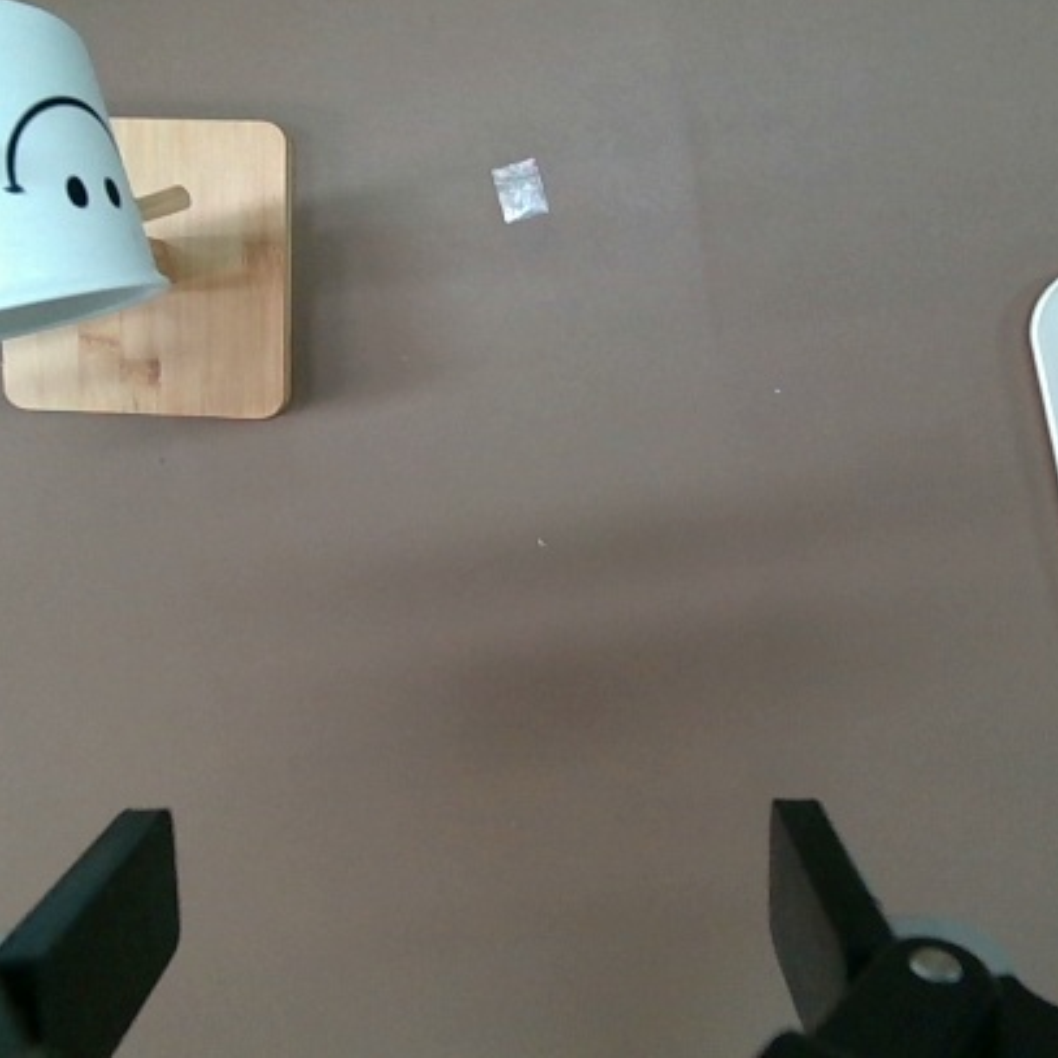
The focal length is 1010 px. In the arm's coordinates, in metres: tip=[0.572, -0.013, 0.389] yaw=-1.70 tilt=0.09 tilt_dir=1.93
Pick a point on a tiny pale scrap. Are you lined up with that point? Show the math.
Tiny pale scrap: pixel (518, 191)
Going straight down, the gripper lands at: (579, 466)
Gap right in the image: about -0.030 m
Gap up in the image: about 0.149 m
Image right, in the arm's axes = (cos(yaw), sin(yaw)) = (cos(-1.70), sin(-1.70)) = (-0.129, -0.992)
Image up, in the arm's axes = (-sin(yaw), cos(yaw)) = (0.992, -0.129)
Move = gap right * image right + gap up * image up = -0.030 * (-0.129, -0.992) + 0.149 * (0.992, -0.129) = (0.152, 0.011) m
Goal = tip + move = (0.572, -0.013) + (0.152, 0.011) = (0.724, -0.002) m
Length of the move = sqrt(0.152^2 + 0.011^2) = 0.152 m
Lined up (within 0.02 m)? 0.152 >= 0.02, so no
